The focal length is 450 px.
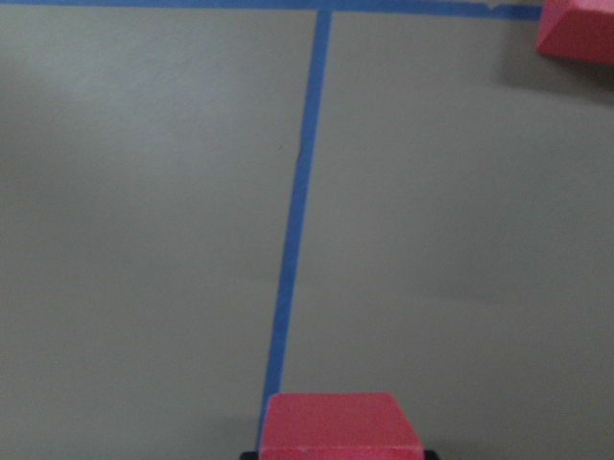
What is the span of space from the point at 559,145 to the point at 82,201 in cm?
28.9

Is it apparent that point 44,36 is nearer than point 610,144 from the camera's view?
No

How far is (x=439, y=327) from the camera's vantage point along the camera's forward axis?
26.3 centimetres

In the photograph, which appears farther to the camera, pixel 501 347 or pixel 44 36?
pixel 44 36

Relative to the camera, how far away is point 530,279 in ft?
0.85

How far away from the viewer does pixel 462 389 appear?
0.26 metres

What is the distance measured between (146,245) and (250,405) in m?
0.12

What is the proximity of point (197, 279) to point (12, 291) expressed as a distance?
11.8 centimetres

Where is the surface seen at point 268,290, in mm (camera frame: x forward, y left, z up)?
(270, 24, -36)

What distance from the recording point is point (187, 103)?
27.7cm

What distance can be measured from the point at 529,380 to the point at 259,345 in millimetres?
159

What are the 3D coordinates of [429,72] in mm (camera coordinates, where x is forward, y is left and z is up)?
(266, -73, 96)

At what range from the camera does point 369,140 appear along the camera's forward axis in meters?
0.27

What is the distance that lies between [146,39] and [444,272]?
0.23 m

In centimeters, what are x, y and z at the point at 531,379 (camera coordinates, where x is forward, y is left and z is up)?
(25.8, -13.0, -8.6)

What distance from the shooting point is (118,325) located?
27.4 cm

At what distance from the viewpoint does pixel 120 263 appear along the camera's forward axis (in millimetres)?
275

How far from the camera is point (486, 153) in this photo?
0.26 meters

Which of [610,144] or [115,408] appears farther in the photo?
[115,408]

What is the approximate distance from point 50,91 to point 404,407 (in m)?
0.29

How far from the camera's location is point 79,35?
0.28 metres
